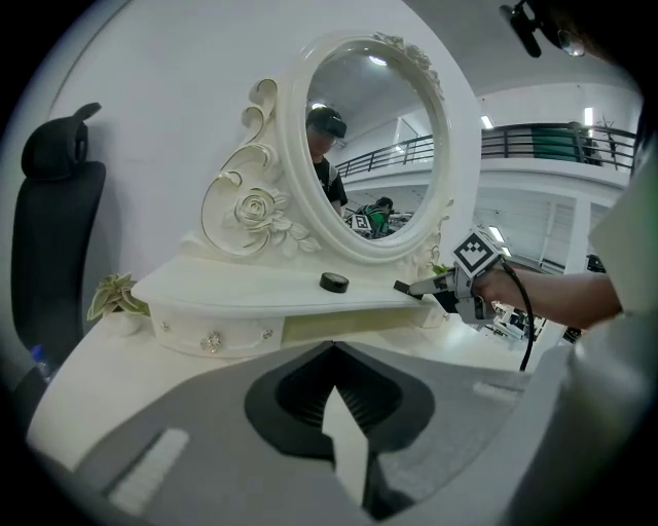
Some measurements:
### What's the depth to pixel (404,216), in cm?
342.7 cm

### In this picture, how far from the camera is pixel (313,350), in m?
0.089 m

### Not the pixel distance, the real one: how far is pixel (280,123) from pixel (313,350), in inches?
12.0 in

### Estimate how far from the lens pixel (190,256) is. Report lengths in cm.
20.5 cm

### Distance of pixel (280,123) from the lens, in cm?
19.0 cm

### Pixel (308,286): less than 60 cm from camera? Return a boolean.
true

